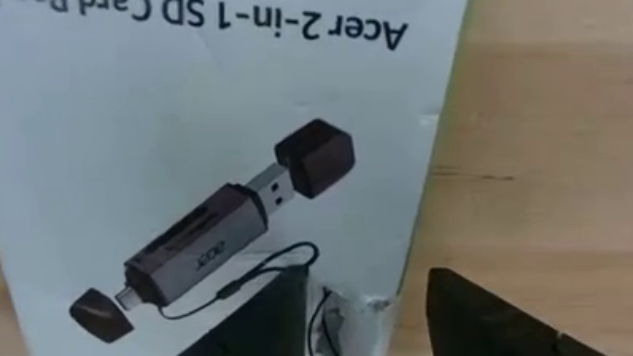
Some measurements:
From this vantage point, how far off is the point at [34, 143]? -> The point at [34, 143] sits about 9.4 cm away.
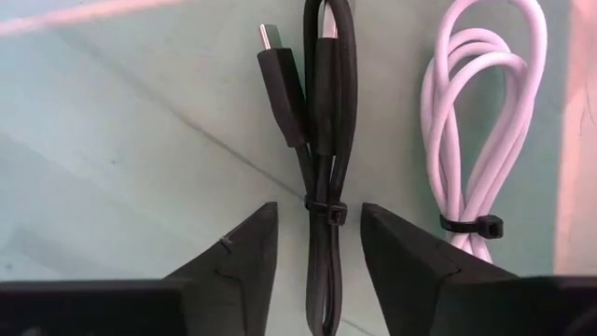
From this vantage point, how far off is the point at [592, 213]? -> The point at [592, 213] sits about 10.4 cm away.
